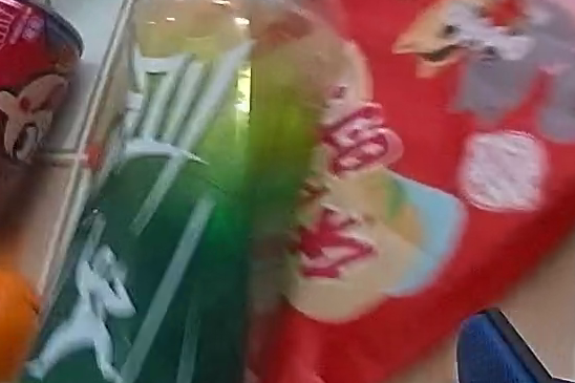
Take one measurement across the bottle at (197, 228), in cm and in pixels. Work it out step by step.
Actual size: about 6.0 cm
Endpoints: (86, 203), (286, 249)
Size in the image = sqrt((286 - 86)^2 + (249 - 203)^2) = 205 px
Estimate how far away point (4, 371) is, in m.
0.233
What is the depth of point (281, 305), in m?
0.206
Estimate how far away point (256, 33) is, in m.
0.188
